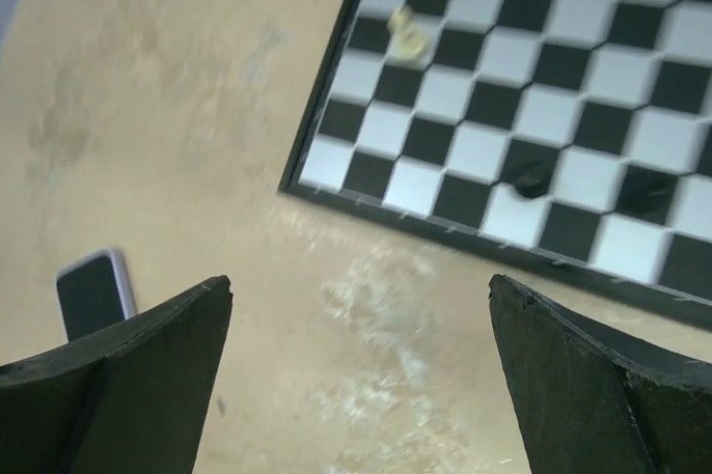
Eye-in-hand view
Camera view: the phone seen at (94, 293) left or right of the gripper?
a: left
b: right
a: left
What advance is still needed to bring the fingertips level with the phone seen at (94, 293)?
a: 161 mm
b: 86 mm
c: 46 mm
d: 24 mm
a: 161 mm
